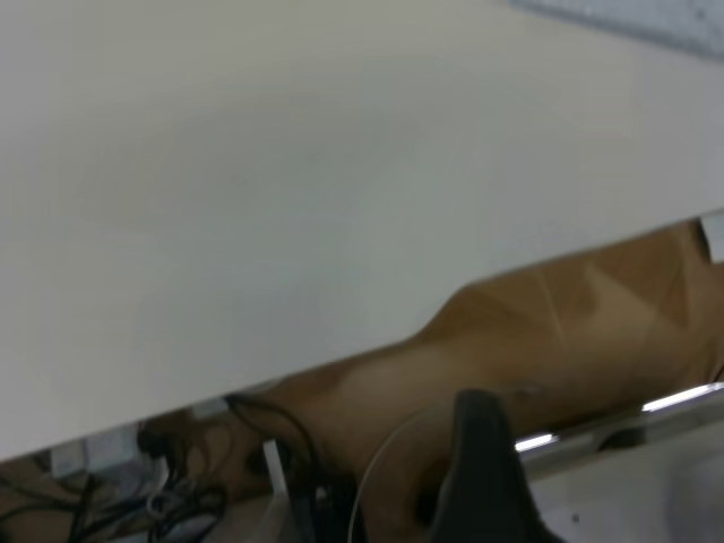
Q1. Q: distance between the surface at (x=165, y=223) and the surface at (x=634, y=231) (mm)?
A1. I get 288 mm.

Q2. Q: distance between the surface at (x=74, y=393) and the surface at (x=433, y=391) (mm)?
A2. I get 915 mm.

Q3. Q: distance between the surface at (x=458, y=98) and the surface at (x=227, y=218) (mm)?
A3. I get 164 mm.

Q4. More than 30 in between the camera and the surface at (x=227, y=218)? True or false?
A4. False

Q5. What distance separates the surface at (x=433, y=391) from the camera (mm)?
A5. It's 1263 mm away.

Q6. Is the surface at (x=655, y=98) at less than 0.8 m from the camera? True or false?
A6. True

